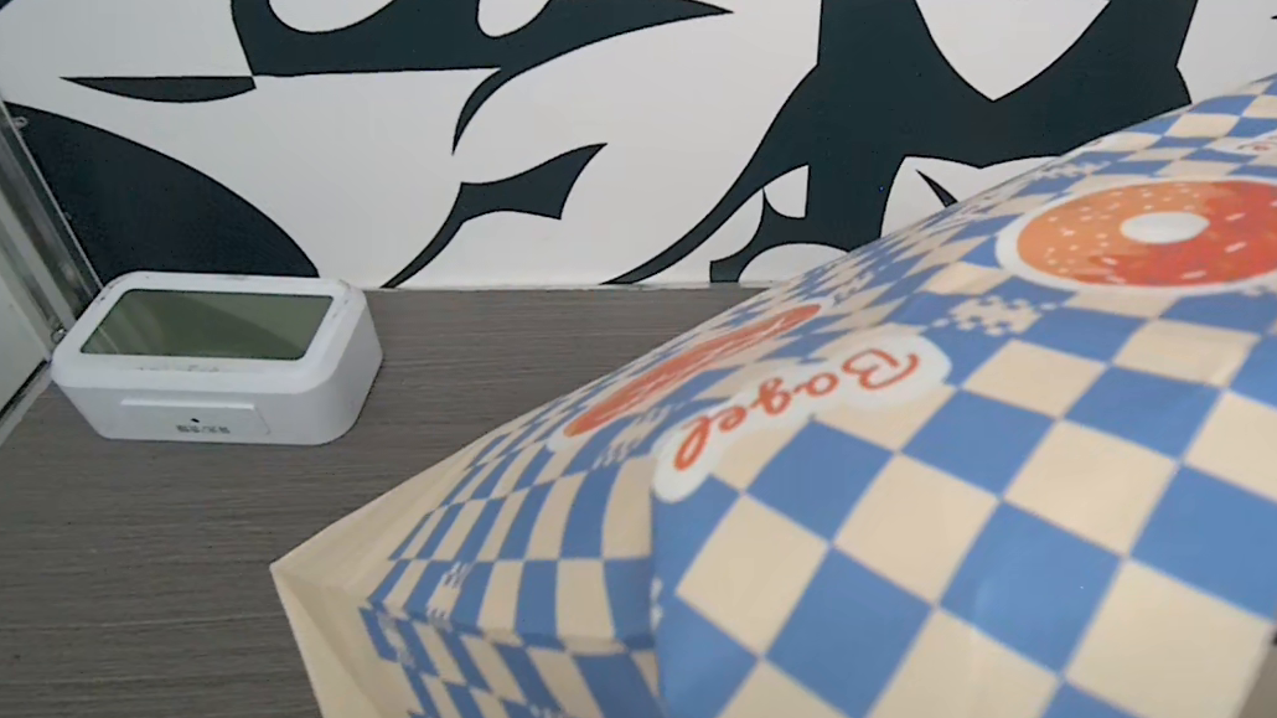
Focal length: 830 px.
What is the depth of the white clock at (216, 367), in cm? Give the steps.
Actual size ~ 8.4 cm
Edges: (213, 440), (220, 275)
Apparent size = sqrt((220 - 213)**2 + (440 - 275)**2) = 165 px
Distance from the camera = focal length * actual size / apparent size = 830 * 8.4 / 165 = 42.3 cm
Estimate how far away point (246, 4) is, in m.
0.457
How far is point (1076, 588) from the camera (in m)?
0.062
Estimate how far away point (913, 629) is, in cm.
6.6
